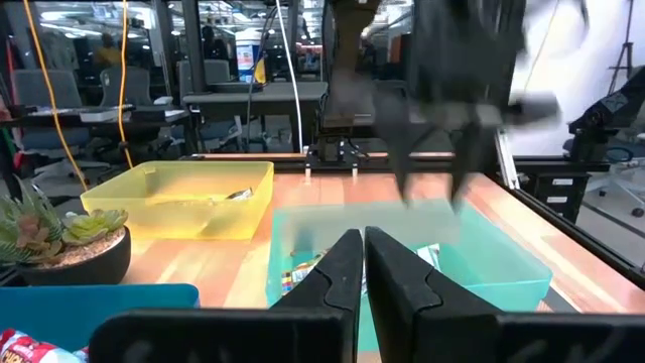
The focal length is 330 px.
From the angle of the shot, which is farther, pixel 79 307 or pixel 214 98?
pixel 214 98

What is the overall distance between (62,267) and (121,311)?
0.100 m

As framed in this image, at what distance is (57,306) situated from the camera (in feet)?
0.903

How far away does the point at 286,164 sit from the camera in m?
0.790

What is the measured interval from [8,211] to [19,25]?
12.141 feet

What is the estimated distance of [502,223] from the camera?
0.529 meters

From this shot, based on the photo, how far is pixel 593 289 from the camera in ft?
1.222

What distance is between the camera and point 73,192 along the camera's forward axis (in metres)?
2.903

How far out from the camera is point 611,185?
2.875 m

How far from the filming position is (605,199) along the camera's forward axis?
9.210ft

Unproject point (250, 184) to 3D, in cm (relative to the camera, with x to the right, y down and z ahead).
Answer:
(-14.7, -0.2, 64.1)

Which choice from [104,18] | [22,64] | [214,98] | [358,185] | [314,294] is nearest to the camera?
[314,294]

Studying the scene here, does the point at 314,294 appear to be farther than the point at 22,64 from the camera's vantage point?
No

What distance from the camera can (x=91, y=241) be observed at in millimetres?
346

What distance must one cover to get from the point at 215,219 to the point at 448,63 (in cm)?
35.9

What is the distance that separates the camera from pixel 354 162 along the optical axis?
785 millimetres

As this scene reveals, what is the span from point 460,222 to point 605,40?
275.0 cm

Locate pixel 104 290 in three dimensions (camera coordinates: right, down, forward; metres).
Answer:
(-0.187, 0.089, 0.273)

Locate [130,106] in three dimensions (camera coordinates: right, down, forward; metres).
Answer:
(-1.174, -0.474, 1.950)

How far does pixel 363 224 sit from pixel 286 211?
10.7cm

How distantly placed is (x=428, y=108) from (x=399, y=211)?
195 millimetres

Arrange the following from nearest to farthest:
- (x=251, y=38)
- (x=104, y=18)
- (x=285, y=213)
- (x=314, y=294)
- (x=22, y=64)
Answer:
(x=314, y=294) → (x=285, y=213) → (x=251, y=38) → (x=22, y=64) → (x=104, y=18)

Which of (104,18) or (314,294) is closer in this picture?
(314,294)
